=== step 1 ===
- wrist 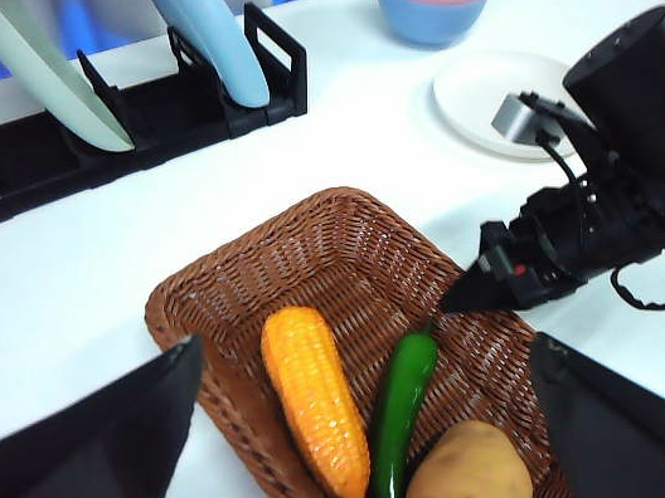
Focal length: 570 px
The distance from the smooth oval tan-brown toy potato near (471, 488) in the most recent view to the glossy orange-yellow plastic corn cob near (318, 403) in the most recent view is one hundred one millimetres.
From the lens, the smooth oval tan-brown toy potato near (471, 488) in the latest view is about three hundred two millimetres away.
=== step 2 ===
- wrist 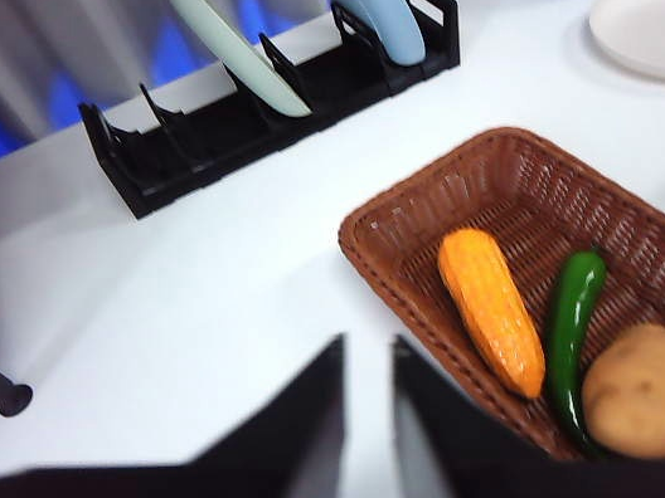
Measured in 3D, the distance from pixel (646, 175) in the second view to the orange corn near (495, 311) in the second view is two hundred forty-five millimetres.
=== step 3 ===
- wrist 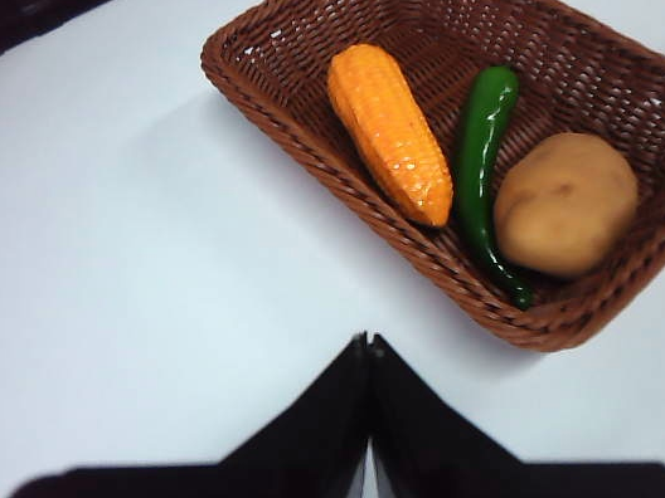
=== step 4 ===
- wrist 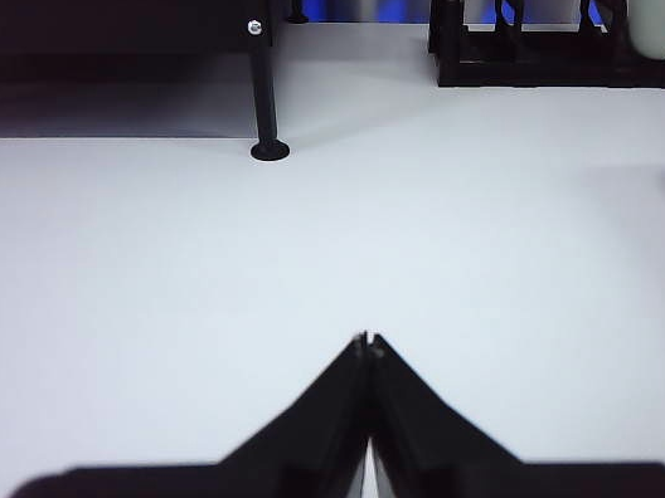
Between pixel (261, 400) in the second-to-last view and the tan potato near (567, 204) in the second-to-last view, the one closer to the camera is the tan potato near (567, 204) in the second-to-last view.
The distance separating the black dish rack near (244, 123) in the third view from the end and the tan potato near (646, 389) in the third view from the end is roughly four hundred ninety-one millimetres.
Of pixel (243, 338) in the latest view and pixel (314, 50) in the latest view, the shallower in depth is pixel (243, 338) in the latest view.
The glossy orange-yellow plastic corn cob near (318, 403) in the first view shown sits three hundred fifty-one millimetres from the camera.
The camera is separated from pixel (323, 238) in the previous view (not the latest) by three hundred seventy millimetres.
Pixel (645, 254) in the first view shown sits three hundred eleven millimetres from the camera.
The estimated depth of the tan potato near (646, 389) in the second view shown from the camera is three hundred two millimetres.
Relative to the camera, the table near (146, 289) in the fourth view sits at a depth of three hundred twelve millimetres.
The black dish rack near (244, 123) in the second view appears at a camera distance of six hundred fifty-two millimetres.
